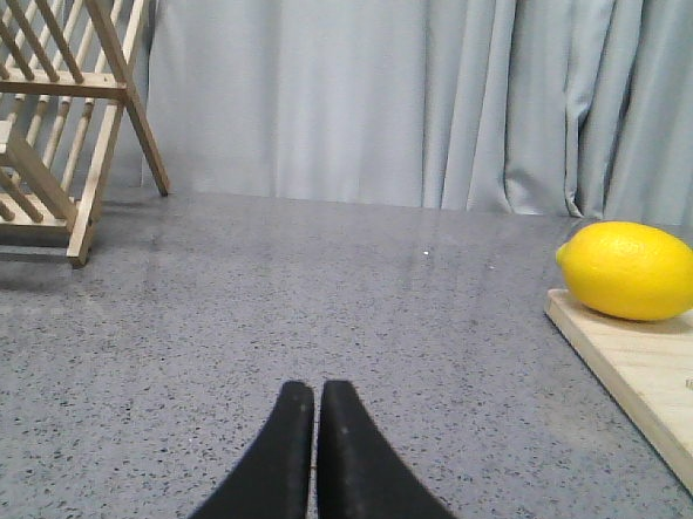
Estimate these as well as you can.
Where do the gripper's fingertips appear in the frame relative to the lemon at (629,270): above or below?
In the frame, the gripper's fingertips are below the lemon at (629,270).

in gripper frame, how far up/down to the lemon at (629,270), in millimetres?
For the arm to point straight at the lemon at (629,270), its up/down shift in the gripper frame is 64 millimetres down.

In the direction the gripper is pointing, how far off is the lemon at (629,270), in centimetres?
Measured along the approach axis, the fingertips are short of the lemon at (629,270) by 24.2 centimetres.

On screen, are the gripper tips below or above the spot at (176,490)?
In the image, the gripper tips are above the spot at (176,490).

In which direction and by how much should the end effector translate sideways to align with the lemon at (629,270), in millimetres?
The lateral offset of the lemon at (629,270) from the gripper fingertips is 200 millimetres right.

